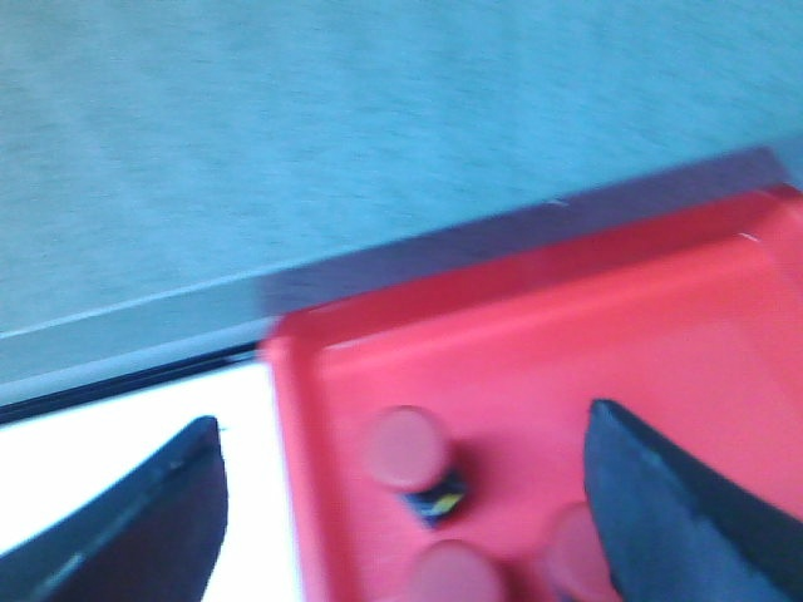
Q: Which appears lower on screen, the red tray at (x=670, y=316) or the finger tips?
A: the finger tips
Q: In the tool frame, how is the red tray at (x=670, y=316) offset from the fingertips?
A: right by 0.152 m, down by 0.070 m, forward by 0.231 m
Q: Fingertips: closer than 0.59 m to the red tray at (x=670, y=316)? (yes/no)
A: yes
